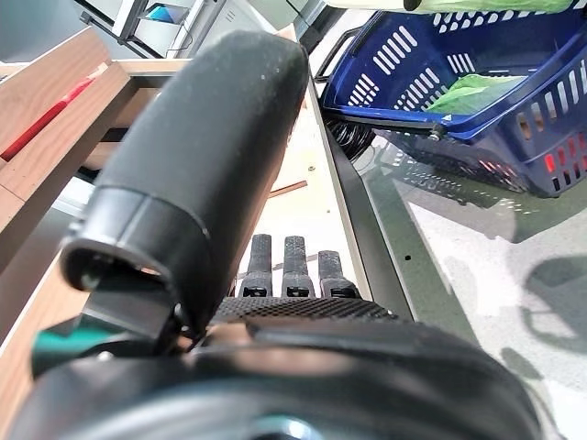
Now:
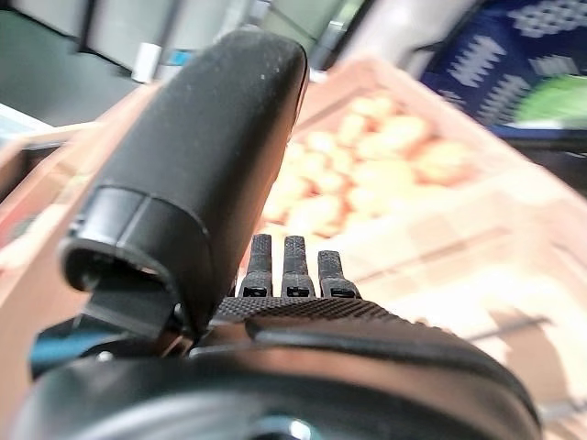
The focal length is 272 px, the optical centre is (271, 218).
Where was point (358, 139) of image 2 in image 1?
hidden
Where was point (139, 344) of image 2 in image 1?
on the gripper
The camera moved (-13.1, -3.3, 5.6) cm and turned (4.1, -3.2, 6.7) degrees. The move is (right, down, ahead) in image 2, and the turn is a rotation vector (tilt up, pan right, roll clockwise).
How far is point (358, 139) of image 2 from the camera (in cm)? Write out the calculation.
In image 1: hidden, so can't triangulate
Depth ≈ 36.8 cm
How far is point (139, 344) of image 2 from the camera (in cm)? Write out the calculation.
In image 1: it moves with the camera, so can't triangulate
Depth ≈ 5.0 cm
